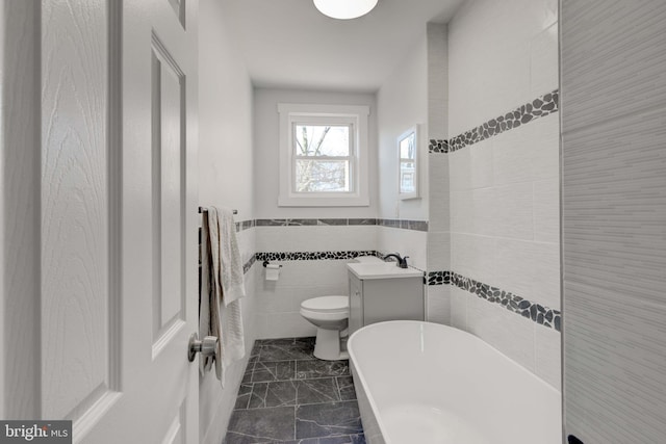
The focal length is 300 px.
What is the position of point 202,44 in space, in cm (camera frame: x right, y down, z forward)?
(-60, -82, 136)

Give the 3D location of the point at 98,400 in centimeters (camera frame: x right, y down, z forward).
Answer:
(-30, 23, 38)

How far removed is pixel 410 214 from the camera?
2305mm

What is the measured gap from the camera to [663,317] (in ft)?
0.96

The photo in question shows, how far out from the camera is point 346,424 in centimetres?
179

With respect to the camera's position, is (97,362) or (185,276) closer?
(97,362)

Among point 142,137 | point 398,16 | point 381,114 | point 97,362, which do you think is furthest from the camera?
point 381,114

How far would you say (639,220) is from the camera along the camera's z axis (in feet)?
1.03

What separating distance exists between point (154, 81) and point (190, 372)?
26.8 inches

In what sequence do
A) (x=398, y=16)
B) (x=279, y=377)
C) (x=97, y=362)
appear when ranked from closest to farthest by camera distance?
1. (x=97, y=362)
2. (x=398, y=16)
3. (x=279, y=377)

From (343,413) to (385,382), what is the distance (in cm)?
38

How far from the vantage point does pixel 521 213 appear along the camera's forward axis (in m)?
1.39

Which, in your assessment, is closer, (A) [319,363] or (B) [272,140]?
(A) [319,363]

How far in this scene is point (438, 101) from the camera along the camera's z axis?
203 centimetres

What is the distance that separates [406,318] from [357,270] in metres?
0.47

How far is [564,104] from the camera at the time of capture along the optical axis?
40 cm

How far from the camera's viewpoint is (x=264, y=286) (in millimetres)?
3004

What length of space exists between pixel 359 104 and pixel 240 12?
5.06 ft

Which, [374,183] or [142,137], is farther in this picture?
[374,183]

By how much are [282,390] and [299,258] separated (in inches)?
48.5

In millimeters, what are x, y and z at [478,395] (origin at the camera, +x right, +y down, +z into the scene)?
(749, 897, 1533)

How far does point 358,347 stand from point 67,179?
170cm

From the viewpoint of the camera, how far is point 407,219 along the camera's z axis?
7.72 feet
